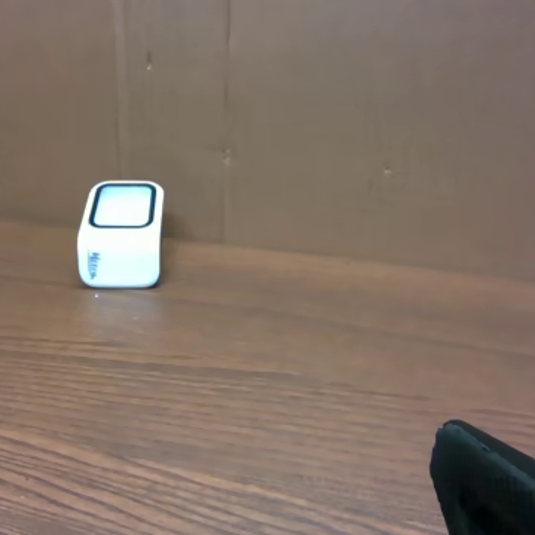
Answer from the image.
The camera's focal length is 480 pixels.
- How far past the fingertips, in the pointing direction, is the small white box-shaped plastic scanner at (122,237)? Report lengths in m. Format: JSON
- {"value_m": 0.411}
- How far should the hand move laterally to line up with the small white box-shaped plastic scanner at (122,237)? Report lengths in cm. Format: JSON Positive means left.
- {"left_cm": 9.0}
